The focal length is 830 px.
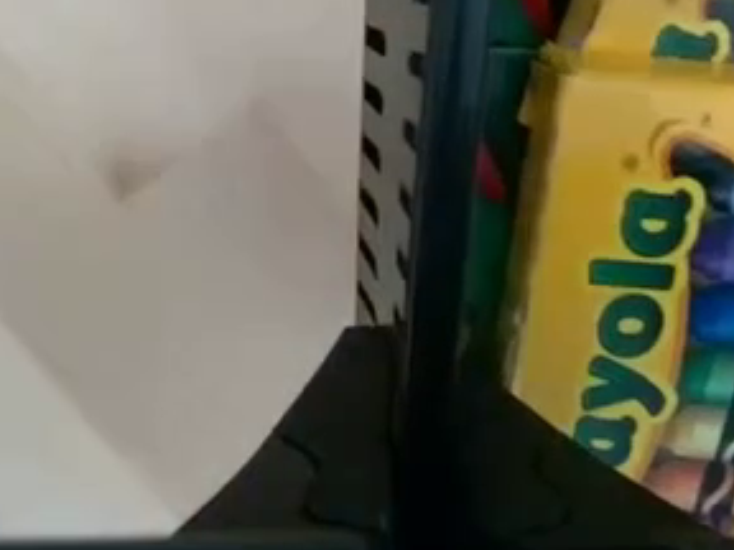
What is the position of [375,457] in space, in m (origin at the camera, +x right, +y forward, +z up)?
(0.001, 0.072, -0.015)

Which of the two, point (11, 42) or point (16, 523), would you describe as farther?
point (16, 523)

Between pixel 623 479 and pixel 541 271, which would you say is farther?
pixel 541 271

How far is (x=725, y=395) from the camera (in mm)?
112

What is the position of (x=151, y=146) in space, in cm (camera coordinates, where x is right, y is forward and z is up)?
(-6.0, 22.5, 3.6)

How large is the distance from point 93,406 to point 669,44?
18.6 centimetres

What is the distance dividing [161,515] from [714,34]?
202mm

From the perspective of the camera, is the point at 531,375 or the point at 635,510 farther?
the point at 531,375

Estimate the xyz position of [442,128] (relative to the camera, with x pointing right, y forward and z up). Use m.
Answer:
(0.007, 0.074, 0.013)

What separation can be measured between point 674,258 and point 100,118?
0.16 metres

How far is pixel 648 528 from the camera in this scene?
63 millimetres

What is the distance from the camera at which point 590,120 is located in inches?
3.94

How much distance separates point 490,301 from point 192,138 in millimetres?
142

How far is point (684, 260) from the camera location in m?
0.11

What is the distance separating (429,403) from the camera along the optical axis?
0.08m

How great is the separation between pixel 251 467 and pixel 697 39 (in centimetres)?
7.5

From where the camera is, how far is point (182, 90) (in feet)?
0.74

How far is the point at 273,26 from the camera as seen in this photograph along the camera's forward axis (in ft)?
0.75

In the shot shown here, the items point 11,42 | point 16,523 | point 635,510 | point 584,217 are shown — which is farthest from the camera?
point 16,523

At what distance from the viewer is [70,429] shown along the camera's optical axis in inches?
9.15

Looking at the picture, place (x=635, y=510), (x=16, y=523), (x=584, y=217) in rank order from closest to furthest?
(x=635, y=510) → (x=584, y=217) → (x=16, y=523)

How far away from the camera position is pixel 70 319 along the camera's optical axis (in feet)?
0.74
